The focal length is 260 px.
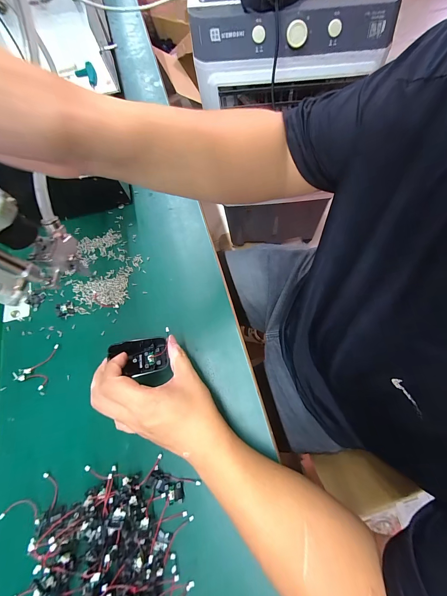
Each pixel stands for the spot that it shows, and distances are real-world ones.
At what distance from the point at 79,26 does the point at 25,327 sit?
0.691 metres

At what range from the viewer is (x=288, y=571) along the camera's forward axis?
0.858 ft

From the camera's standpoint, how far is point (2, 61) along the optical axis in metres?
0.124

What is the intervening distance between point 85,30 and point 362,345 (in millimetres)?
903

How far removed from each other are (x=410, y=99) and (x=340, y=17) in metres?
0.434

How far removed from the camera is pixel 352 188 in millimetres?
263

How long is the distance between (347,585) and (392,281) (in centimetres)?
27.7

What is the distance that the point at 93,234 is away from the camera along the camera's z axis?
0.484m

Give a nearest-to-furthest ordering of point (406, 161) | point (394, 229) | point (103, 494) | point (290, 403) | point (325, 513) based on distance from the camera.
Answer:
point (406, 161) < point (394, 229) < point (325, 513) < point (103, 494) < point (290, 403)

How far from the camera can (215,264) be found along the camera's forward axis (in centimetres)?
46.1

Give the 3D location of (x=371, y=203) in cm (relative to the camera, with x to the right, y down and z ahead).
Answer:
(15.9, -10.3, 25.7)

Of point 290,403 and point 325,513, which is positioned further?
point 290,403

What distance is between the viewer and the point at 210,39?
47.8cm

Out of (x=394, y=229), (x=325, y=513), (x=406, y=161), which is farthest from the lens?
(x=325, y=513)

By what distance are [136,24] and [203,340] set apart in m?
0.883

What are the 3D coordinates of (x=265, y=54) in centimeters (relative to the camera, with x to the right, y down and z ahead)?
(8.9, -49.8, 48.5)

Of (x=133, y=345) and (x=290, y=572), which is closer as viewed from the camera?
(x=290, y=572)

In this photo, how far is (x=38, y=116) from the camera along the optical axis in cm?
13.3

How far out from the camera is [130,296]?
440 mm

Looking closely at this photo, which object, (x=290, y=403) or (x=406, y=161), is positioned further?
(x=290, y=403)

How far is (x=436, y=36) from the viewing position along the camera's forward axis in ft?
0.591

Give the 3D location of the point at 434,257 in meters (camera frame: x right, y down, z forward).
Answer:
(0.187, -0.037, 0.211)

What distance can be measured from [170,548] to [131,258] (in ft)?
1.269
